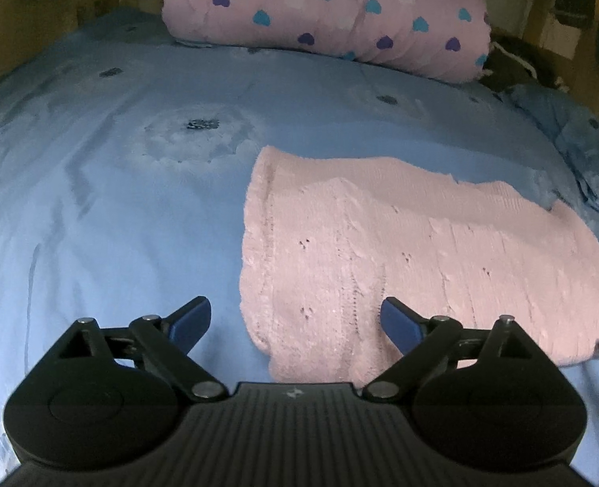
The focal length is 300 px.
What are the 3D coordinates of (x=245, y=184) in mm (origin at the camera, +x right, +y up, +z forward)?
(-52, 56, 279)

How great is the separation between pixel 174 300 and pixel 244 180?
0.139m

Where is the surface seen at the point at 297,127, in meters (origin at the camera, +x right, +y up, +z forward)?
(-0.002, 0.151, 0.368)

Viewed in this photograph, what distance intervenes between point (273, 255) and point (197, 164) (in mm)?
162

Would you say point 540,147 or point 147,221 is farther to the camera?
point 540,147

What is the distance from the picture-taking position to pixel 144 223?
9.22 inches

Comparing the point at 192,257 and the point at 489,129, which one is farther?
the point at 489,129

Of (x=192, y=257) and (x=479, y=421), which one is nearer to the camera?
(x=479, y=421)

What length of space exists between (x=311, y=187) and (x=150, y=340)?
0.174m

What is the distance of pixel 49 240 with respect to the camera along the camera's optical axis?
0.204 m

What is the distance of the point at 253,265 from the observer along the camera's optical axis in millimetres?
185

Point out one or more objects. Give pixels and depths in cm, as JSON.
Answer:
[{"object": "pink knitted garment", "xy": [376, 241], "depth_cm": 20.2}, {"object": "blue bedsheet", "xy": [97, 220], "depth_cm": 22.9}]

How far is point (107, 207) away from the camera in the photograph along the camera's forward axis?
0.241 m

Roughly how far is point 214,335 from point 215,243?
0.258ft

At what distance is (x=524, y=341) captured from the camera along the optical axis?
0.072 metres

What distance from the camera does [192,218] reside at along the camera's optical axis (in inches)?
9.62

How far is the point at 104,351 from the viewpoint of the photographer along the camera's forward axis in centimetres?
7.1

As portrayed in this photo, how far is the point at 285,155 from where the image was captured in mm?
270
